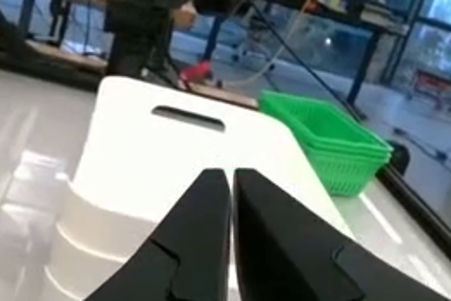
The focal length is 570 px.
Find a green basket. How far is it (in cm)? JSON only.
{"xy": [348, 153], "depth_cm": 63.6}
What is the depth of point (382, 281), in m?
0.064
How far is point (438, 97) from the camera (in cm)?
467.6
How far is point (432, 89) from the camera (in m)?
4.672
